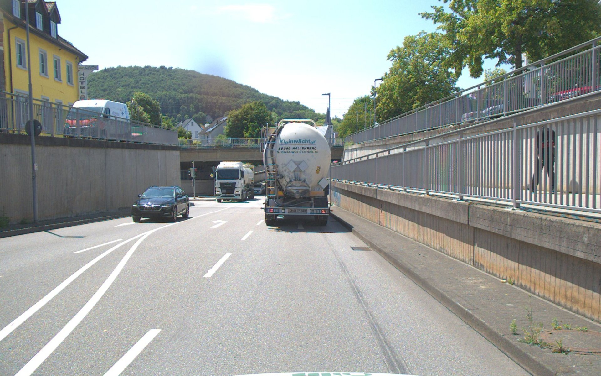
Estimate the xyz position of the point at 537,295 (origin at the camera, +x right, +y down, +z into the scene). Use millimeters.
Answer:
(2942, 1329, 6394)

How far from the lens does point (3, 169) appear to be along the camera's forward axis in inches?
650

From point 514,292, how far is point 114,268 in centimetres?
675

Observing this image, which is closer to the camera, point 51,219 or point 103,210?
point 51,219

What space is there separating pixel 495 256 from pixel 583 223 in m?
2.62

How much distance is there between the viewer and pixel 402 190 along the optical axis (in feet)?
51.1

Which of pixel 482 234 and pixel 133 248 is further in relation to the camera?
pixel 133 248

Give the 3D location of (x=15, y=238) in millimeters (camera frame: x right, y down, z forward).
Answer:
(-8456, 1487, 14760)

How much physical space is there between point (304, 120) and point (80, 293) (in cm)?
1242

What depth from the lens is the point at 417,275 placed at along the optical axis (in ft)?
27.5

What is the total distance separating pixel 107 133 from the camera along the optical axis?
26111mm

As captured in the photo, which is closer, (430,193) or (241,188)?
(430,193)

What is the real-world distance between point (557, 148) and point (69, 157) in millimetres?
20013

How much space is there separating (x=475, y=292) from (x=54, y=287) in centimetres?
616

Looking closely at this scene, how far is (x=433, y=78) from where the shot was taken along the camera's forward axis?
3863cm

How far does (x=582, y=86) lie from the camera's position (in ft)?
39.1

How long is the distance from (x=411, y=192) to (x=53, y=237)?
1062 centimetres

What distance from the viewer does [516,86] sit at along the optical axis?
607 inches

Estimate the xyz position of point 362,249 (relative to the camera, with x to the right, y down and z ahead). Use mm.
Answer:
(1431, 1543, 12586)

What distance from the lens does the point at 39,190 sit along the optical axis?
61.5 feet

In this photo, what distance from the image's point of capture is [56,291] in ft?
23.9

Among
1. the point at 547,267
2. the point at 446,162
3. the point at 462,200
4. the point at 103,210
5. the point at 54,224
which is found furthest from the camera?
the point at 103,210

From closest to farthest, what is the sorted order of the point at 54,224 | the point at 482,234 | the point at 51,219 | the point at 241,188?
the point at 482,234 → the point at 54,224 → the point at 51,219 → the point at 241,188
